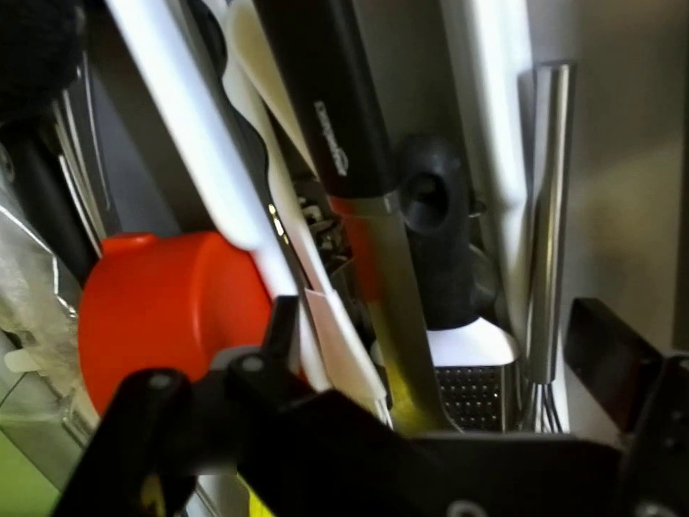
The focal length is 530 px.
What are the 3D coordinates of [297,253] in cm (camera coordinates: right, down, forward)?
(-2.1, -0.2, 22.9)

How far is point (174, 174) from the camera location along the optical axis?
22.8cm

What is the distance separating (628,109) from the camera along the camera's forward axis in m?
0.188

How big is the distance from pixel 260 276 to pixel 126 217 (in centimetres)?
6.4

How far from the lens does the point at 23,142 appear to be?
216 mm

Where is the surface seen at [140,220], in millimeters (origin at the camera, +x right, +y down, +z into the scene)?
(-92, -17, 234)

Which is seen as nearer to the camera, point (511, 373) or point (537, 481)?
point (537, 481)

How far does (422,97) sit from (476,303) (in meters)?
0.091

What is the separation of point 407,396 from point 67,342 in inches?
6.14

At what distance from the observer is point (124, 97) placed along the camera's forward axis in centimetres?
21.1

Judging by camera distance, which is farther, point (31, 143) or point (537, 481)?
point (31, 143)

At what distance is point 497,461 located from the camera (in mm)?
90

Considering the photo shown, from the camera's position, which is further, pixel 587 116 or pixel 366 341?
pixel 366 341

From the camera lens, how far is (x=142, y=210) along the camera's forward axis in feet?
0.768

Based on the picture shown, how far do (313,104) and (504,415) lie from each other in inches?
7.07

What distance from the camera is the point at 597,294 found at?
9.29 inches

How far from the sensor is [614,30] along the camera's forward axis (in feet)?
0.573
